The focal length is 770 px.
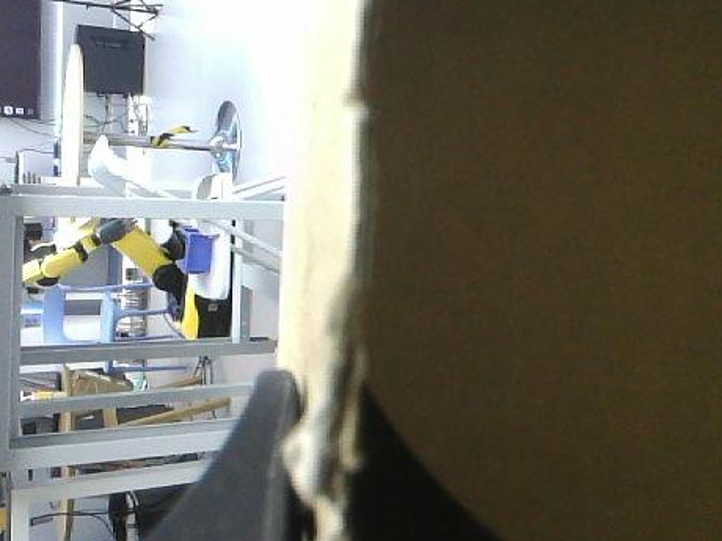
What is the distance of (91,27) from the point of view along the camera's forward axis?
5.133 metres

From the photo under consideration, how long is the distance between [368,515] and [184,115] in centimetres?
445.8

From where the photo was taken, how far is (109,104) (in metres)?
5.186

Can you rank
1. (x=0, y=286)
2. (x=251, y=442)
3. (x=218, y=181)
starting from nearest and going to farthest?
(x=251, y=442)
(x=0, y=286)
(x=218, y=181)

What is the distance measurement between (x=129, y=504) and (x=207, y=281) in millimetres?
1285

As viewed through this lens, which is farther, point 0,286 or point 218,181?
point 218,181

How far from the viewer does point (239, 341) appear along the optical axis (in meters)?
3.131

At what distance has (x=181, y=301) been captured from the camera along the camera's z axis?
3709mm

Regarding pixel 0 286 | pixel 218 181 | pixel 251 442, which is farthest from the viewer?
pixel 218 181

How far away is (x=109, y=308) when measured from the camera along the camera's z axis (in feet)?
15.358

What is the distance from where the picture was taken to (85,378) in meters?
4.137

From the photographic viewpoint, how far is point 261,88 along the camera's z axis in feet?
10.533

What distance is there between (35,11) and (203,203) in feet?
13.070

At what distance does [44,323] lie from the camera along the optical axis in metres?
4.450

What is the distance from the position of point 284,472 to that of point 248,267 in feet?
9.126

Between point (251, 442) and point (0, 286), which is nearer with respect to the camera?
point (251, 442)

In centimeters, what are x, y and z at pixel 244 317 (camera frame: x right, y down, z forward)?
(-48.0, 19.4, 317.3)

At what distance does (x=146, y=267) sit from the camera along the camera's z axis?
3.782 meters

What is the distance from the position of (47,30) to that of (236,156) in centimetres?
254.6

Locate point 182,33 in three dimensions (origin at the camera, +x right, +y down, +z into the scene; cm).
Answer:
(-103.2, -137.8, 437.7)

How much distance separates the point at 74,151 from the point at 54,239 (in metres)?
0.422

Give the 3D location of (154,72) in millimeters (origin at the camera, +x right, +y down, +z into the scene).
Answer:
(-1365, -1312, 4997)
